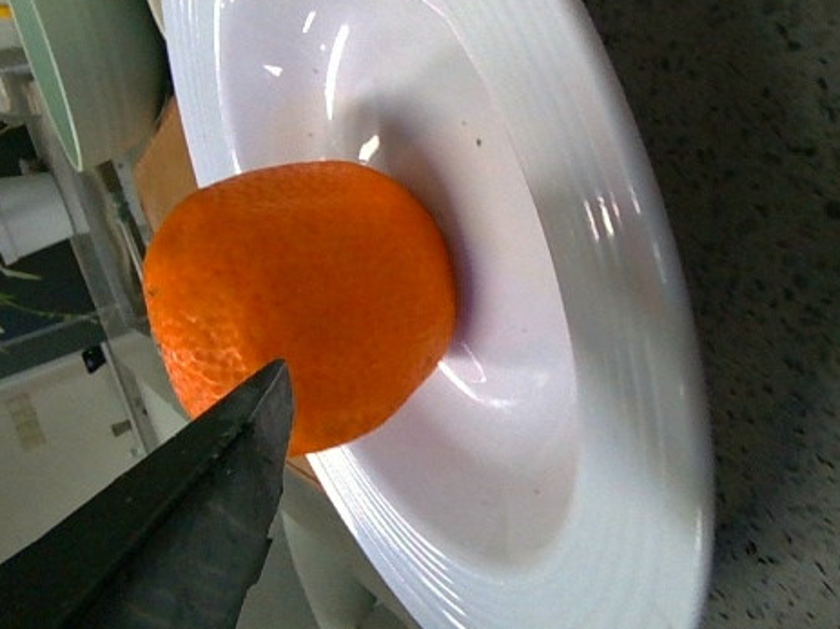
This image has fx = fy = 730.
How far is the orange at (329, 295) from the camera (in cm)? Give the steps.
True size ≈ 6.7 cm
Edges: (161, 352), (449, 256)
Size in pixels = √((449 - 161)² + (352 - 256)²) = 304 px
Distance = focal length × true size / size in pixels = 730 × 6.7 / 304 = 16.1 cm
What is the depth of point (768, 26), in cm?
9.7
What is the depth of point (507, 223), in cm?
15.3
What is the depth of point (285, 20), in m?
0.186
